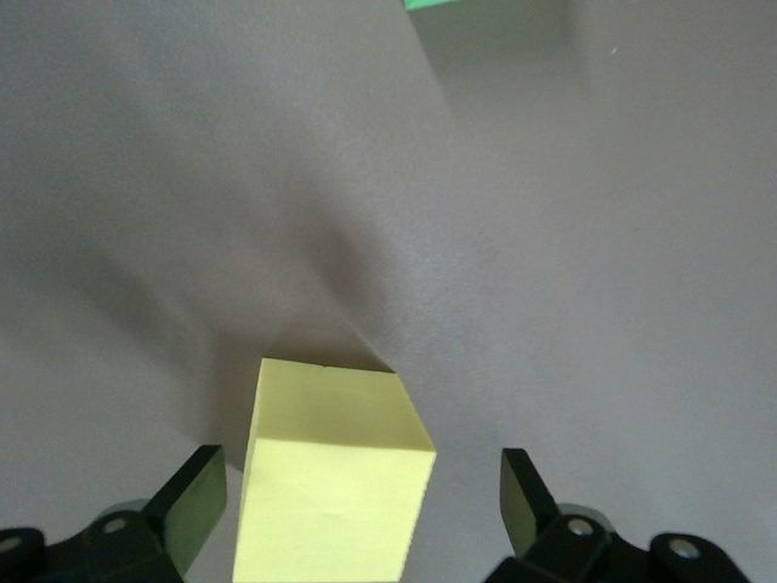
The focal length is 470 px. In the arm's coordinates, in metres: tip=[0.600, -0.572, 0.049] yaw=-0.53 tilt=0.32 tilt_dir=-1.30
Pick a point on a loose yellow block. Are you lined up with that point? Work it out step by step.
Loose yellow block: at (335, 485)
Spot straight below the gripper: (362, 474)
Error right in the image ≈ -0.011 m
Error up in the image ≈ 0.003 m
Image right, in the arm's axes = (cos(yaw), sin(yaw)) = (cos(-0.53), sin(-0.53)) = (0.863, -0.506)
Image up, in the arm's axes = (-sin(yaw), cos(yaw)) = (0.506, 0.863)
Move = error right × image right + error up × image up = -0.011 × (0.863, -0.506) + 0.003 × (0.506, 0.863) = (-0.008, 0.008) m
Target = tip + move = (0.600, -0.572) + (-0.008, 0.008) = (0.592, -0.564) m
Length of the move = √((-0.008)² + 0.008²) = 0.011 m
Lined up (within 0.02 m)? 0.011 < 0.02, so yes
